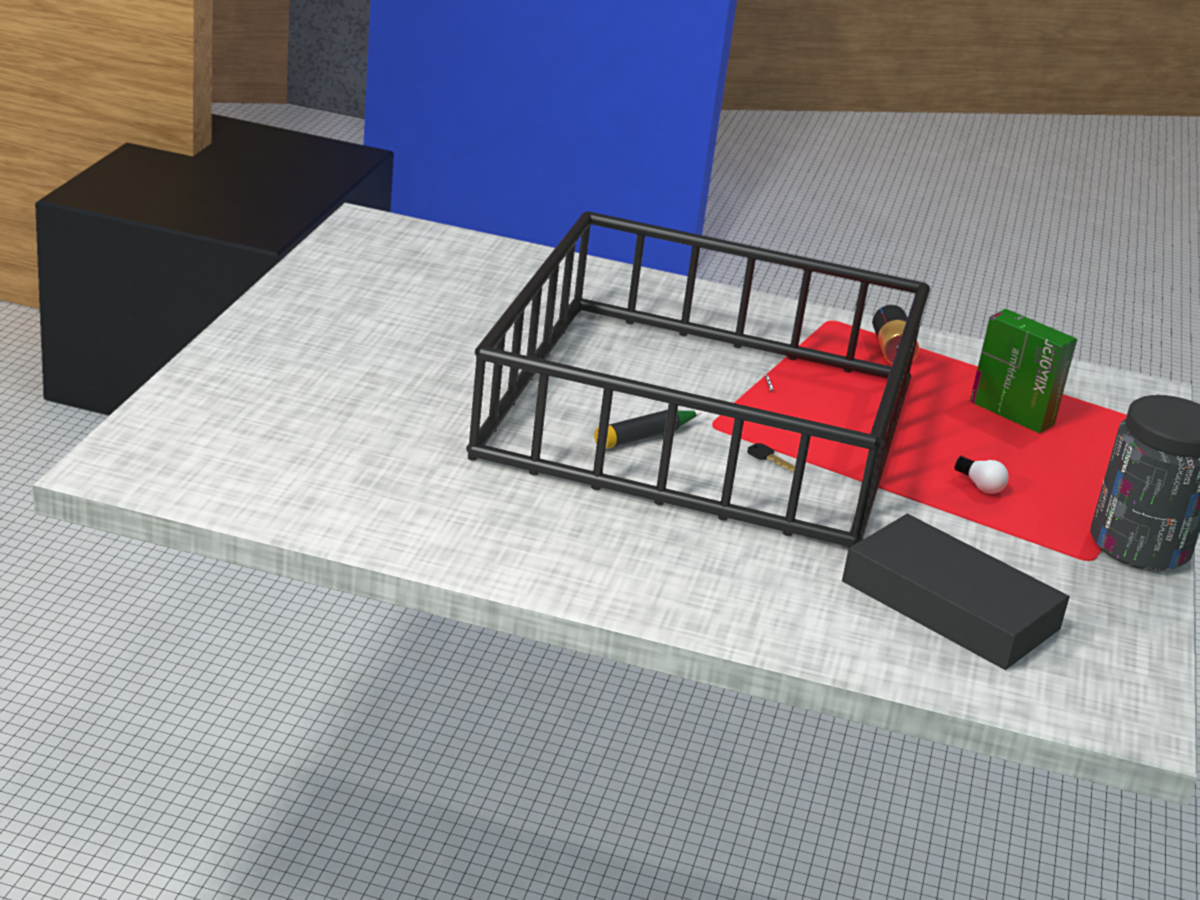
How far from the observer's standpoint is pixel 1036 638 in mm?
1337

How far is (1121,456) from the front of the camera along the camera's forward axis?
1.427m

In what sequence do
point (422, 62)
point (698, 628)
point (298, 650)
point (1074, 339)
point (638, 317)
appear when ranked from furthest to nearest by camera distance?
point (422, 62) > point (298, 650) > point (638, 317) > point (1074, 339) > point (698, 628)

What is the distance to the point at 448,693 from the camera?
2283 mm

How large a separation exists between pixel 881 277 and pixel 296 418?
0.522 m

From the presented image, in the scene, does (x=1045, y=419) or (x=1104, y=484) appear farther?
(x=1045, y=419)

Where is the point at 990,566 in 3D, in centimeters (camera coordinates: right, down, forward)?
(28.6, 8.5, 137.6)

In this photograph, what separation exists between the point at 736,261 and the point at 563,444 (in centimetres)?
203.6

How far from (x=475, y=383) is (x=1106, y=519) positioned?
49.9 cm

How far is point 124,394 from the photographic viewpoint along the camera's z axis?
8.976 feet

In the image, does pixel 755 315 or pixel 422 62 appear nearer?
pixel 755 315

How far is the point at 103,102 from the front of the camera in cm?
282.2

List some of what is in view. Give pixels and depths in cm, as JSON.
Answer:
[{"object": "marker", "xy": [643, 427], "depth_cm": 152.9}, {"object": "key", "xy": [768, 454], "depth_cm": 153.6}]

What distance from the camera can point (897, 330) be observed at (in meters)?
1.703

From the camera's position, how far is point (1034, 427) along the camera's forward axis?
5.342ft

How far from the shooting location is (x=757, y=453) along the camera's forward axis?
1.536 meters

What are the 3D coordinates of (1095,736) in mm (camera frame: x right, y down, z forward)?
(333, 193, 1261)

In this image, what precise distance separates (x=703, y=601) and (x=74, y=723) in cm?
107.6
